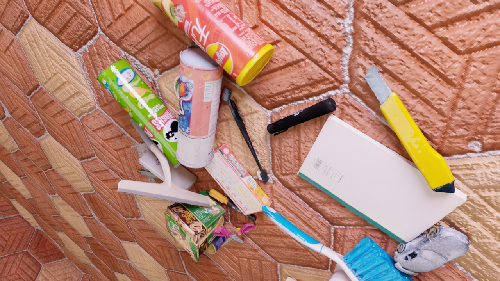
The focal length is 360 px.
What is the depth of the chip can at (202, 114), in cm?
60.6
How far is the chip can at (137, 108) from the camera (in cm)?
72.3
